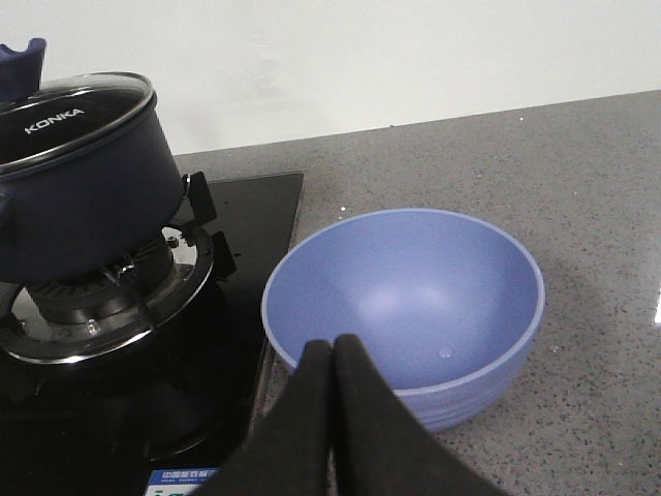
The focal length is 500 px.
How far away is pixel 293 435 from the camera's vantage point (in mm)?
75

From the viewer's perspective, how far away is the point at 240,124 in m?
0.641

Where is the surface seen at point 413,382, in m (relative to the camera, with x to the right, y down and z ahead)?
(0.048, 0.089, 0.310)

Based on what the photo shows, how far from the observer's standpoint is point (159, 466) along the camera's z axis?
287mm

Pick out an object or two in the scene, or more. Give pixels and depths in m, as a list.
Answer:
- light-blue bowl (407, 311): 0.348 m
- pot (77, 195): 0.316 m
- grey counter (577, 187): 0.461 m

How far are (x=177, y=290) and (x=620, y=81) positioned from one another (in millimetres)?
573

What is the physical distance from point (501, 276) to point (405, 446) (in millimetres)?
245

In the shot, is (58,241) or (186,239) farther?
(186,239)

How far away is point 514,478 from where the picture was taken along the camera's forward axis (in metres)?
0.254

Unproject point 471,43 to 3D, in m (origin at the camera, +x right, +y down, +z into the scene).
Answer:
(0.161, -0.227, 0.597)

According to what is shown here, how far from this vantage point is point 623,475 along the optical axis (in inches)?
9.70

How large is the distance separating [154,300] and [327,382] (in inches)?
13.26

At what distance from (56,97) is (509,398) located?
1.199 ft

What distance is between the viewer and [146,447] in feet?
0.981

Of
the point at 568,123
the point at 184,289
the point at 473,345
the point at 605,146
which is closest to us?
the point at 473,345

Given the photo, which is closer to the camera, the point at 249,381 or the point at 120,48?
the point at 249,381

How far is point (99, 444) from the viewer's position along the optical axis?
30.7 centimetres

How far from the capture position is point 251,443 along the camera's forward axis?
0.241 ft
